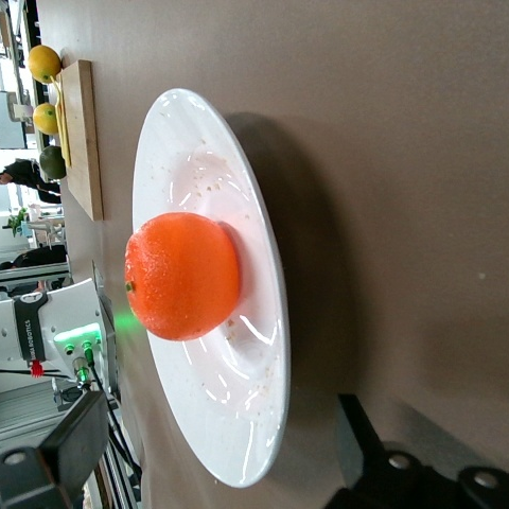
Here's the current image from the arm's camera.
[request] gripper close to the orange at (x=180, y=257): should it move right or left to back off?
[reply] Right.
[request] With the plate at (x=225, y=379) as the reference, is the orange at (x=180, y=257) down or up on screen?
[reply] Up.
